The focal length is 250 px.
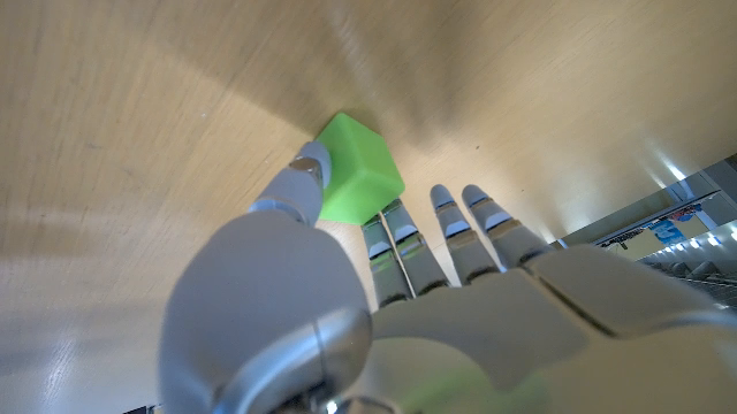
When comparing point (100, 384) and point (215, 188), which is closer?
point (215, 188)

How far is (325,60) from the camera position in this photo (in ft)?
0.344

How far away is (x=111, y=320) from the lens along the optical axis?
24.3 centimetres

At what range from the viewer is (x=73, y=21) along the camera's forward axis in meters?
0.074

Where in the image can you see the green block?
(359, 181)

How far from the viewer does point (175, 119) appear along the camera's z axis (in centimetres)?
10.5

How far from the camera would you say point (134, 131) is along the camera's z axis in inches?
4.12

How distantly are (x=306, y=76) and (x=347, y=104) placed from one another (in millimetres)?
23

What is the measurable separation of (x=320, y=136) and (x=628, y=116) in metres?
0.314

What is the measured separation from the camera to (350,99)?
12.4 centimetres

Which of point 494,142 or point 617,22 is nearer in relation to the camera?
point 617,22

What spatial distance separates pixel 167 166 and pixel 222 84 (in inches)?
2.05

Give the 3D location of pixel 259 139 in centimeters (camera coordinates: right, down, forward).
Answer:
(-5.5, -3.7, 12.7)

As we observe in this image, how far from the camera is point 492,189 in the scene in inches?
11.21

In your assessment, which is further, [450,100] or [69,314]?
[69,314]

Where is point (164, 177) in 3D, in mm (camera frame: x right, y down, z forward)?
(-103, -20, 128)

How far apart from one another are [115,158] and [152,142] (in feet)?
0.059

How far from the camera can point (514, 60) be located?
13.9 cm
